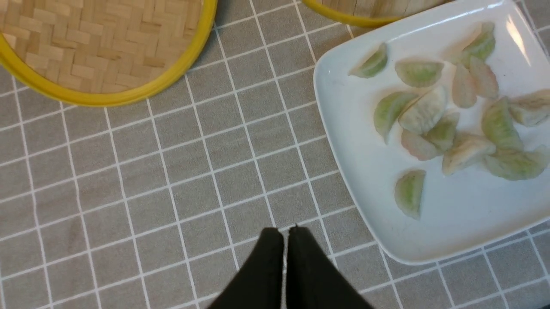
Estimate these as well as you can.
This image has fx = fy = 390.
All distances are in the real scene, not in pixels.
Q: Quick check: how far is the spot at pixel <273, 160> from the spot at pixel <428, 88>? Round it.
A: Straight line: 18 cm.
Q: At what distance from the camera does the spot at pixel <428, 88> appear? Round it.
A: 41 cm, roughly.
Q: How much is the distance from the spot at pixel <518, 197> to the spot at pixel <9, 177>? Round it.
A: 53 cm
